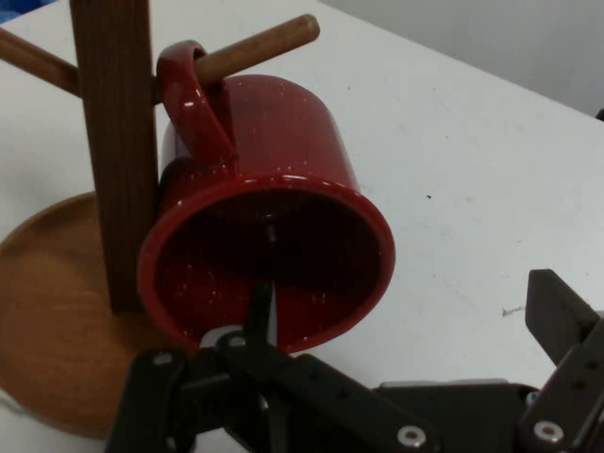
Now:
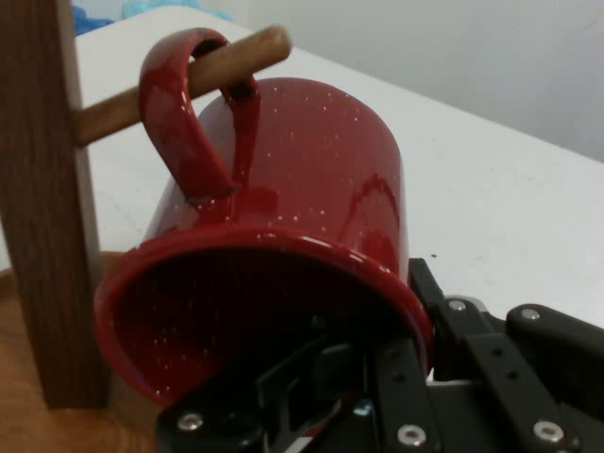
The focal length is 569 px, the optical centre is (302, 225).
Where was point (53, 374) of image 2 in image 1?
[120, 283]
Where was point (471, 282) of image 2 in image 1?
[459, 220]
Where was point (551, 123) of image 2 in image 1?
[548, 70]
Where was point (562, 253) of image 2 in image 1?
[541, 196]
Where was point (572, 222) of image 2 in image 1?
[552, 168]
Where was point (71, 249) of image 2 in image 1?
[143, 185]
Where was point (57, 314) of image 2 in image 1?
[128, 236]
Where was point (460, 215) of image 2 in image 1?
[452, 160]
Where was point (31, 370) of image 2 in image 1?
[95, 282]
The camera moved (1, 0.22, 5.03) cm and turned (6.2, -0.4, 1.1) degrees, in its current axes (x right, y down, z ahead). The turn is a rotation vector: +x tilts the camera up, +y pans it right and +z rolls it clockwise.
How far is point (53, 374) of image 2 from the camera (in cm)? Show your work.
In image 1: (120, 283)
Lens distortion: small
With the camera's turn undone = (120, 283) rotated by (-6.2, 0.4, -1.1) degrees = (123, 349)
Parallax in x = 123 − 53 = 70 px
Pixels from centre = 123 − 302 = -179 px
Depth = (focal length × move right − pixels from centre × move ahead) ÷ parallax = (569 × 1 − (-179) × 5.03) ÷ 70 = (569 − (-900.37)) ÷ 70 = 1469.37 ÷ 70 = 21.0 cm
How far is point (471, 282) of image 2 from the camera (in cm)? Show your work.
In image 1: (459, 220)
Lens distortion: small
With the camera's turn undone = (459, 220) rotated by (-6.2, 0.4, -1.1) degrees = (464, 279)
Parallax in x = 464 − 471 = -7 px, too small to triangulate
Depth by eye ≈ 34.0 cm
